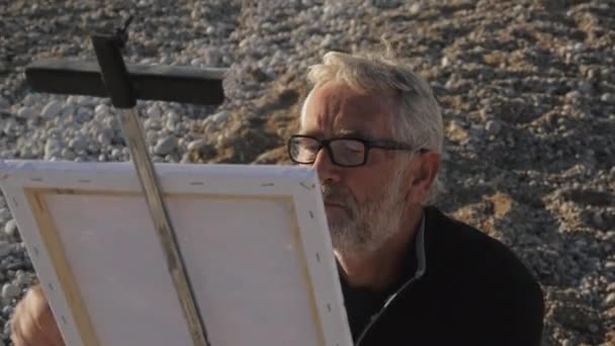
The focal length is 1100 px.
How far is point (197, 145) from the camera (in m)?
5.391
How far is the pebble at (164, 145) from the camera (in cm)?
545.7
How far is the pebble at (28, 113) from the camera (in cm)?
583.2
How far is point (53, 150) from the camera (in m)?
5.508
